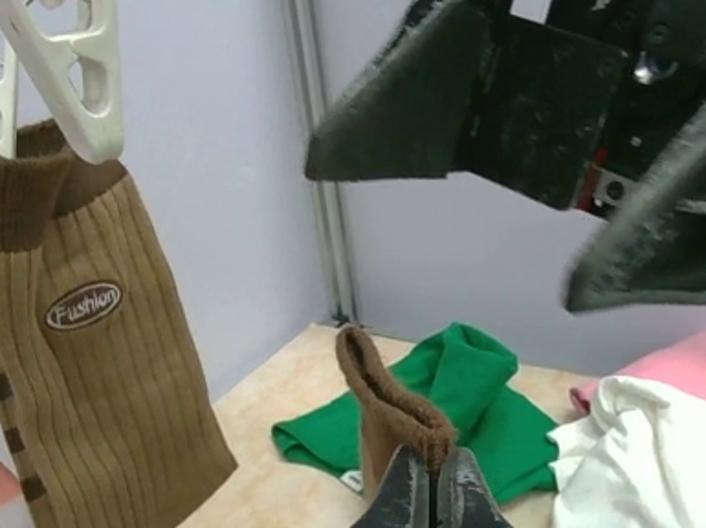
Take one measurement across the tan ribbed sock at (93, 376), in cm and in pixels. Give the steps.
True size ≈ 6.7 cm
Edges: (15, 403), (193, 343)
Apparent size = √((193 - 15)² + (403 - 343)²) = 188 px
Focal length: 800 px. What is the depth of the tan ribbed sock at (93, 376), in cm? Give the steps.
Distance = focal length · true size / apparent size = 800 · 6.7 / 188 = 28.5 cm
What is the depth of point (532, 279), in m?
0.93
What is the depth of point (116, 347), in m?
0.28
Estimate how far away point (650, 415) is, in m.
0.68
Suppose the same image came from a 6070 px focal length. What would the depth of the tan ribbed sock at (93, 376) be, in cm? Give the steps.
Distance = focal length · true size / apparent size = 6070 · 6.7 / 188 = 216.3 cm
